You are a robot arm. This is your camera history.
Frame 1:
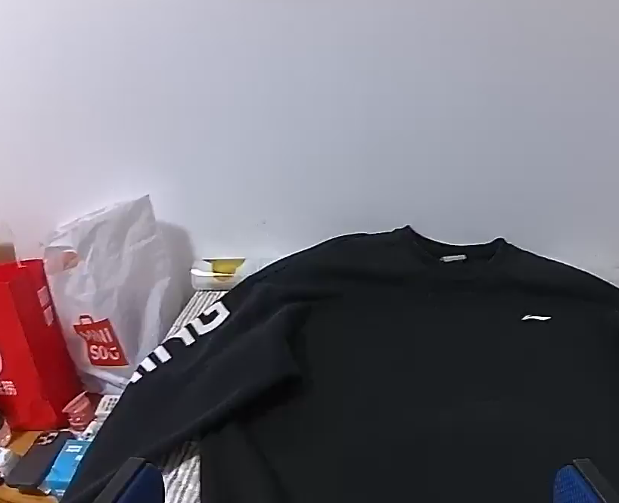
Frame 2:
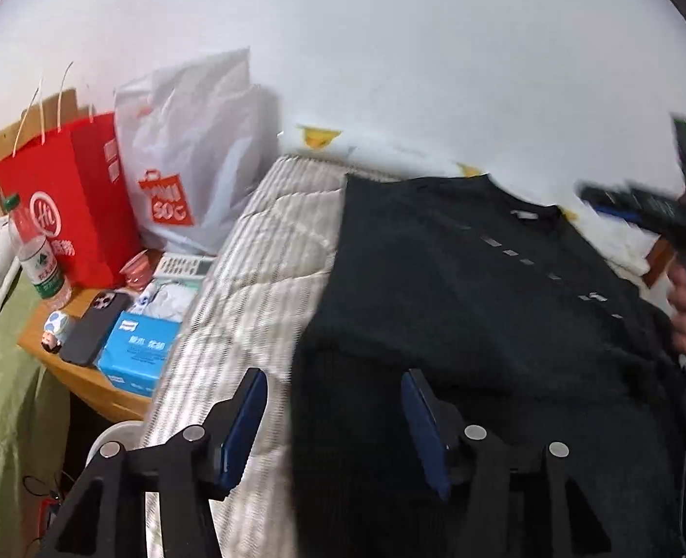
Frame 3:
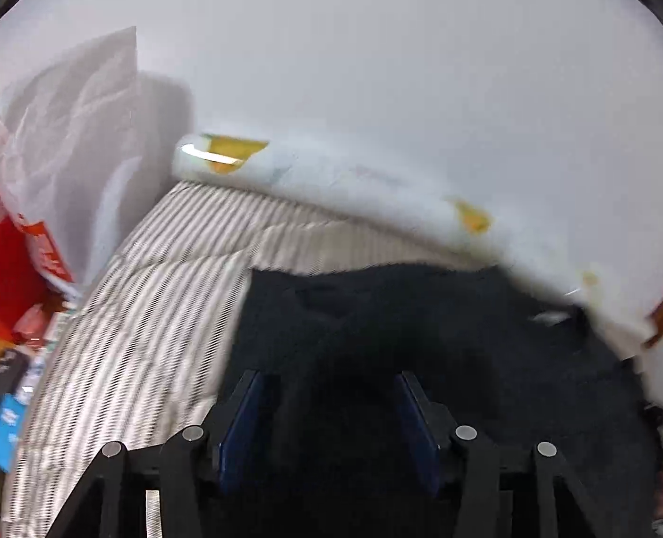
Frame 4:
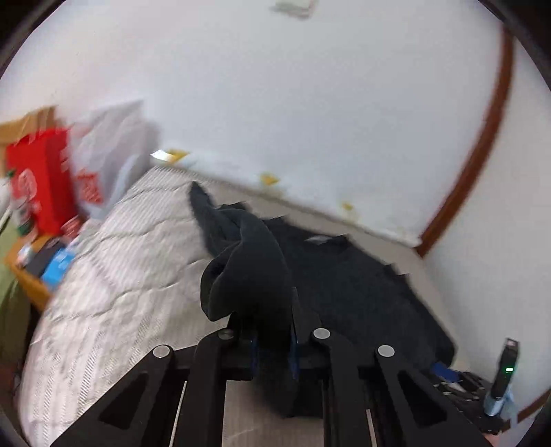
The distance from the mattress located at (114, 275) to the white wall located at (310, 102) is 53.3 centimeters.
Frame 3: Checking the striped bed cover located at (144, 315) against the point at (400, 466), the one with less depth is the point at (400, 466).
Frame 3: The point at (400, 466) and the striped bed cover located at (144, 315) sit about 16.4 centimeters from each other.
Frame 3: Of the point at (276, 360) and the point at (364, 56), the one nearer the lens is the point at (276, 360).
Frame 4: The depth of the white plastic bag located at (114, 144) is 34.2 centimeters.
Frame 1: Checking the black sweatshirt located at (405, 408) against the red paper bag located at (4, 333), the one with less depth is the black sweatshirt.
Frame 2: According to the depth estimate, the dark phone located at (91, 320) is 31.8 centimeters from the camera.
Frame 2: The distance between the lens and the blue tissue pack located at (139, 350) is 27.4 centimeters.
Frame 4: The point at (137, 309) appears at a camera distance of 19.6 centimeters.
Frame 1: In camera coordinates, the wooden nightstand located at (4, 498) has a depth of 52.3 centimeters.
